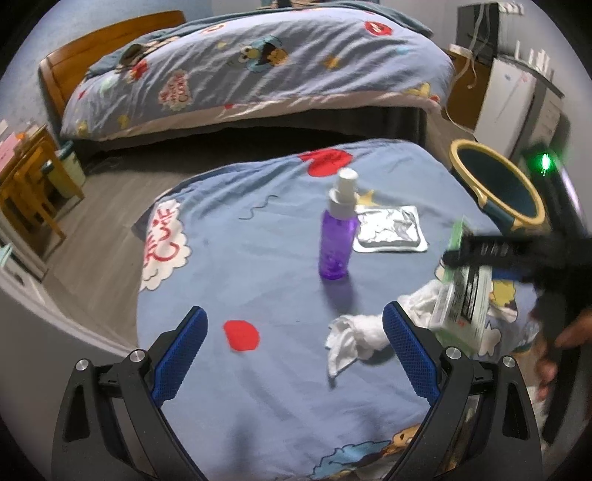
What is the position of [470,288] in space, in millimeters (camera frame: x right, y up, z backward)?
(170, -43, -171)

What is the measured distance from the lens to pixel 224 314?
217 mm

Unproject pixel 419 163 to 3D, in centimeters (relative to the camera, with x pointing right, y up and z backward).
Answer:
(22.8, 15.1, -35.8)

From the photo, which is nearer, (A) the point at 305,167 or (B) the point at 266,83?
(A) the point at 305,167

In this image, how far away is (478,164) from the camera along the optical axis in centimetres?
40.6

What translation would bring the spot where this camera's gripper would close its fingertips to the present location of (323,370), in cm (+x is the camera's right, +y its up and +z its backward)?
(2.5, -8.0, -5.3)

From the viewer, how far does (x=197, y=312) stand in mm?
98

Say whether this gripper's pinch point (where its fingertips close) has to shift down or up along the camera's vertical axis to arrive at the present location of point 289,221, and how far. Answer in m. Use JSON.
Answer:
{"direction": "up", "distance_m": 0.065}

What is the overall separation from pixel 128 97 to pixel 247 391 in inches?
43.20

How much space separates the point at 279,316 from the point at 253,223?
130mm

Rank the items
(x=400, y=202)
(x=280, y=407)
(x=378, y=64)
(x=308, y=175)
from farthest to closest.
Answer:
1. (x=378, y=64)
2. (x=308, y=175)
3. (x=400, y=202)
4. (x=280, y=407)

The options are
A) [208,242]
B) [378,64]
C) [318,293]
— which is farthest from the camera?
[378,64]

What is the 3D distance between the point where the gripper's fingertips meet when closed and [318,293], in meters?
0.107

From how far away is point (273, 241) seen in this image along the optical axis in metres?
0.274

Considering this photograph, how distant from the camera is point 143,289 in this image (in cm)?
22.8

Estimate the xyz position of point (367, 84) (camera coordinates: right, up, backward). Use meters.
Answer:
(0.157, 0.353, -0.392)

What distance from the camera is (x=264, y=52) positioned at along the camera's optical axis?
1.504 feet

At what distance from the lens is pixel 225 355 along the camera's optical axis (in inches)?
7.55

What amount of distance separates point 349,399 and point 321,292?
0.375 feet

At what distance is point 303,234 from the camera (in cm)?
28.0

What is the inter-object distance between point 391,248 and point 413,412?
0.618ft

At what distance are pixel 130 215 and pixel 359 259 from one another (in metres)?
0.803

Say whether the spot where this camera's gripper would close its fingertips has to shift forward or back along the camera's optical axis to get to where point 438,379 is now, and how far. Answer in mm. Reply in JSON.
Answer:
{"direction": "back", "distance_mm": 74}

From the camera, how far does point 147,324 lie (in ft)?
0.681

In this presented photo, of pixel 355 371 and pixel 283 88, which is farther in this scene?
pixel 283 88

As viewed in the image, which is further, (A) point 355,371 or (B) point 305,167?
(B) point 305,167

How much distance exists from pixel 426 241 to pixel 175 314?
317 millimetres
